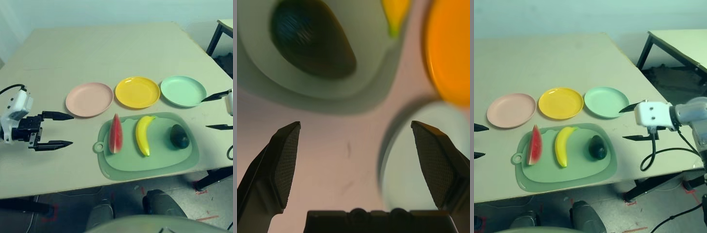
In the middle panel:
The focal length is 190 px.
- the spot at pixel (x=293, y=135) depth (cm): 10.7
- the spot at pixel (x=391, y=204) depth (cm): 27.2
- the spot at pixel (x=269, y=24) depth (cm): 16.3
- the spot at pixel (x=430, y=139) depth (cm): 10.3
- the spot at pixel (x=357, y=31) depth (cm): 20.3
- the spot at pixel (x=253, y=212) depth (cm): 7.0
